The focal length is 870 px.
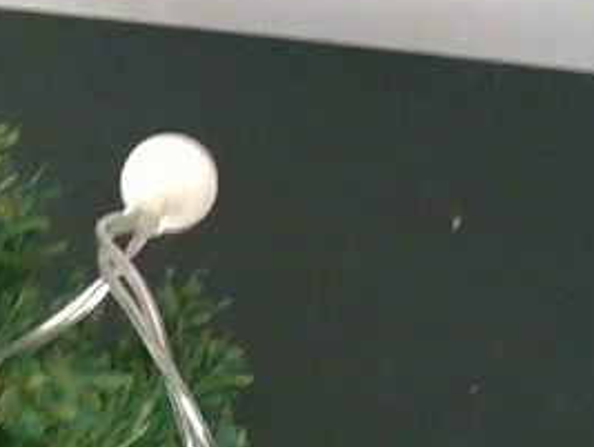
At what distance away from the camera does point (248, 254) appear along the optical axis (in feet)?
1.78

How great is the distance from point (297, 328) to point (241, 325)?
0.03 m

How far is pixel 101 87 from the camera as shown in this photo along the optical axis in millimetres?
617

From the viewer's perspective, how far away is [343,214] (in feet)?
1.84

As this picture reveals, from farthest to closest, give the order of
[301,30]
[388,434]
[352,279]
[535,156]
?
[301,30], [535,156], [352,279], [388,434]

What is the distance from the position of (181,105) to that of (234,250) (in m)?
0.12

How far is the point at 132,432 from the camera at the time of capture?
0.25 meters

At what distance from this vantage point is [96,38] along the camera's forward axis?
25.32 inches

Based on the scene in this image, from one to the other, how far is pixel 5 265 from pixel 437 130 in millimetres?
442

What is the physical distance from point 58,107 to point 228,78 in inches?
4.80

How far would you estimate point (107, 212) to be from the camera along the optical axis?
55.9cm

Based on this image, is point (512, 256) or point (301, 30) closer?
point (512, 256)

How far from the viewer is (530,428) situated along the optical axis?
19.13 inches

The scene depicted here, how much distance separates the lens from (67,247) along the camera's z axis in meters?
0.54

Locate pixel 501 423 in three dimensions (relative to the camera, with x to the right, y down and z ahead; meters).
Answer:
(0.110, 0.109, 0.487)

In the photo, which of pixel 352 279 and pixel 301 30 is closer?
pixel 352 279

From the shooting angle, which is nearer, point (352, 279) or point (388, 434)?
point (388, 434)

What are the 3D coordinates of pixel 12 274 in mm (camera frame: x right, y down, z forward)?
(-65, 12, 193)

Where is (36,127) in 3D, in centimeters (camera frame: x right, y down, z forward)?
(-18.3, -6.7, 59.7)

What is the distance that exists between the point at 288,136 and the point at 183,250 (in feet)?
0.36

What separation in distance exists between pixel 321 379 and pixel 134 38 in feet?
0.98

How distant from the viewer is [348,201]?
566 millimetres

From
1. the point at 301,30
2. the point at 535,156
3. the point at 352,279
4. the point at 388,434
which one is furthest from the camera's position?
the point at 301,30
